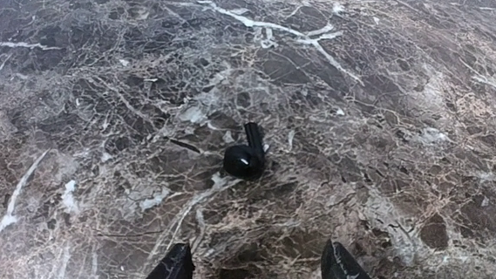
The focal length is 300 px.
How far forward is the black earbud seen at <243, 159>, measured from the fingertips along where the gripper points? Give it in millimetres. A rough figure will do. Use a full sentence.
Along the tool axis, the black earbud seen at <243, 159> sits beyond the tool tip by 41 mm.
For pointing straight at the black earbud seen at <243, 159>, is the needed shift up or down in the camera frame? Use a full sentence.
To face the black earbud seen at <243, 159> head-on, the arm should shift in its camera frame up.
